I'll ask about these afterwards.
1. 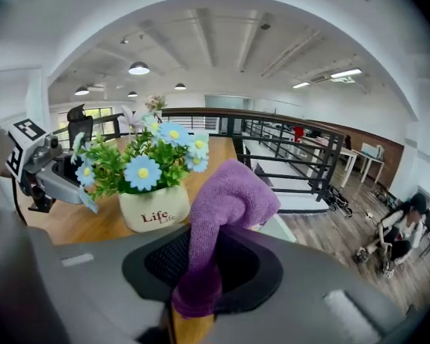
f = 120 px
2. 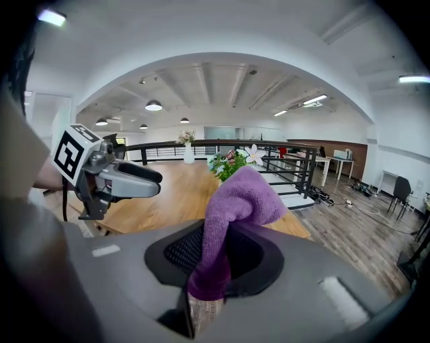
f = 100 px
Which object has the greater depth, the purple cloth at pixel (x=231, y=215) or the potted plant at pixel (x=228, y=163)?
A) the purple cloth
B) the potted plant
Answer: B
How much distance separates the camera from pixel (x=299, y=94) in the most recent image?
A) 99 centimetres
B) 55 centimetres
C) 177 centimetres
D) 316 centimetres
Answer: D
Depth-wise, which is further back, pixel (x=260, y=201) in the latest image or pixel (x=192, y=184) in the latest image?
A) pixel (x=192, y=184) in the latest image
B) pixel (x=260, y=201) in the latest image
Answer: A
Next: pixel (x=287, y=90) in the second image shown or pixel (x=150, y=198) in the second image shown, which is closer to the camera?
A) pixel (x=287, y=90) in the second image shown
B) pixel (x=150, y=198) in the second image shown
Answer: B
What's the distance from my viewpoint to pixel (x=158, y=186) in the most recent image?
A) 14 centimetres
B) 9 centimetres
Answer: A
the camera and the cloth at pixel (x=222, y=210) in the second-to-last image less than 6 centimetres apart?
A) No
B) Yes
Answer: A
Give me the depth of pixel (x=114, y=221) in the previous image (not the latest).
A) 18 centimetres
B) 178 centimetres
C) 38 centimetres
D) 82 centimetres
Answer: A
